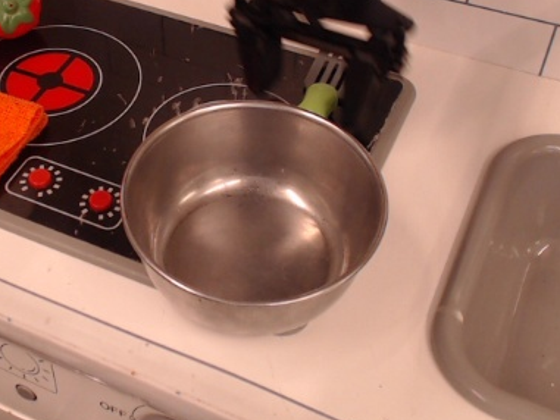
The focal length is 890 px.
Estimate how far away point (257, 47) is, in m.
0.47
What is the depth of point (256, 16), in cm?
46.8
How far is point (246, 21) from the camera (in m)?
0.47
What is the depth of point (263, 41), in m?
0.48
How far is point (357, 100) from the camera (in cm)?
45.9
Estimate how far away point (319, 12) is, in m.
0.44
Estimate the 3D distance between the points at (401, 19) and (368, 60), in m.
0.03
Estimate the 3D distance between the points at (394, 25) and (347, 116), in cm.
6.0
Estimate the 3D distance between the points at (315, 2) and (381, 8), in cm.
3.4
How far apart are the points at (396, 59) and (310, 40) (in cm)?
4.7
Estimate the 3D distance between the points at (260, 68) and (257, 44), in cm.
1.8
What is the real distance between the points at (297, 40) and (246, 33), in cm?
2.7
